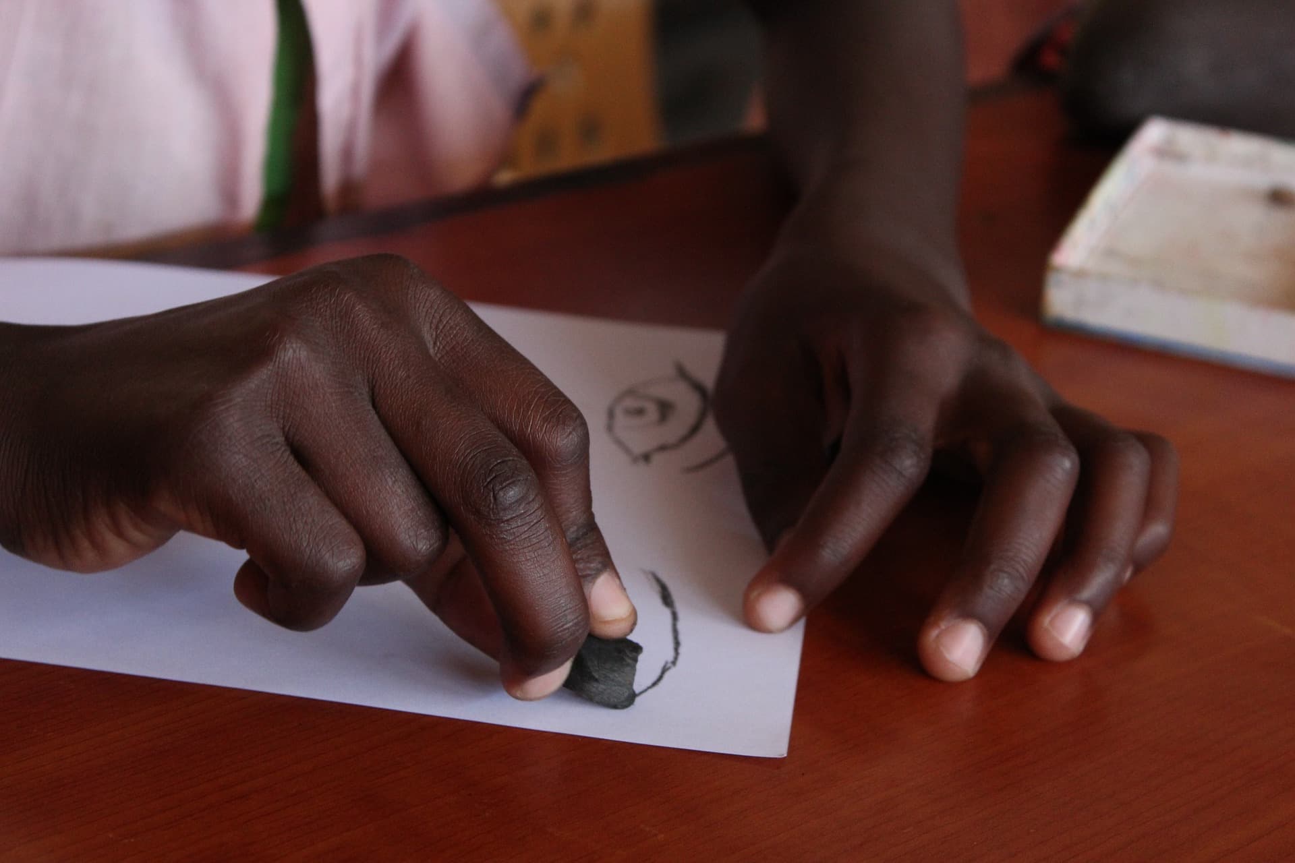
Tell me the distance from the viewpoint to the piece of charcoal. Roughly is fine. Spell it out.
Fifty-four centimetres
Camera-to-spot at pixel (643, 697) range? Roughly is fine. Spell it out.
Fifty-five centimetres
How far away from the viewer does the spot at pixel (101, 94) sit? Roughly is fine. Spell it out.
Seventy-eight centimetres
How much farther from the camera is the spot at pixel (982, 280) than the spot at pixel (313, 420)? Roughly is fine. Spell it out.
Thirty centimetres
